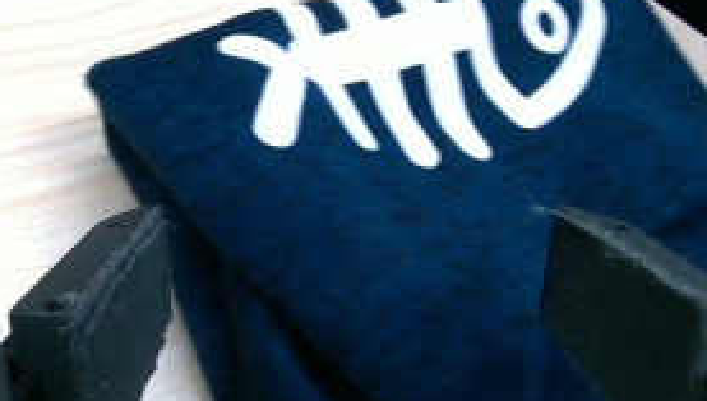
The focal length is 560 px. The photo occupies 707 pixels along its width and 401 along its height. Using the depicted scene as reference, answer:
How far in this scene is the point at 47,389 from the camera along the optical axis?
0.207 ft

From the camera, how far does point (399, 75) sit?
0.167m

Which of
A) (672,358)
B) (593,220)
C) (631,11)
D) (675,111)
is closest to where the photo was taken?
(672,358)

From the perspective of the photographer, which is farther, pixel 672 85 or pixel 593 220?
pixel 672 85

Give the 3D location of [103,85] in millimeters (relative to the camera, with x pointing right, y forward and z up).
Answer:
(-62, 133, 28)

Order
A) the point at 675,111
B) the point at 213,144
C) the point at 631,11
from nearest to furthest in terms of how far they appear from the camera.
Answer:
the point at 213,144 → the point at 675,111 → the point at 631,11

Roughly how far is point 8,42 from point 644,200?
8.46 inches

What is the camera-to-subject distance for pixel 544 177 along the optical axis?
0.173 metres

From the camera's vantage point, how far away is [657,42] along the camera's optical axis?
21.9cm

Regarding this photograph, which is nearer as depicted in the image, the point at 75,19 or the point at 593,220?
the point at 593,220

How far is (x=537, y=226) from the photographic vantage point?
162 mm

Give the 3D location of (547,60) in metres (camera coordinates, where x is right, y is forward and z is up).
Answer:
(0.065, 0.193, 0.047)

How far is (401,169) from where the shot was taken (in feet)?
0.507

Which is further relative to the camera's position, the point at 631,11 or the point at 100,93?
the point at 631,11

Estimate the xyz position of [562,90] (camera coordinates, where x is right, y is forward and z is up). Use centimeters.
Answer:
(6.9, 19.0, 3.6)

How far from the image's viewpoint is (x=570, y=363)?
4.33 inches

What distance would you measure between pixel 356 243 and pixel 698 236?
0.107 m

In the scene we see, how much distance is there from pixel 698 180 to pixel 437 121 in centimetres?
7.9

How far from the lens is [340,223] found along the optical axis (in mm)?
120

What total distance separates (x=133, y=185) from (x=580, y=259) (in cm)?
11.6

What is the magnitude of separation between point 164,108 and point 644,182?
5.43 inches

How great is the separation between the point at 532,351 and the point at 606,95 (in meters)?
0.112

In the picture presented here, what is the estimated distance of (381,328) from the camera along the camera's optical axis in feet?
0.363
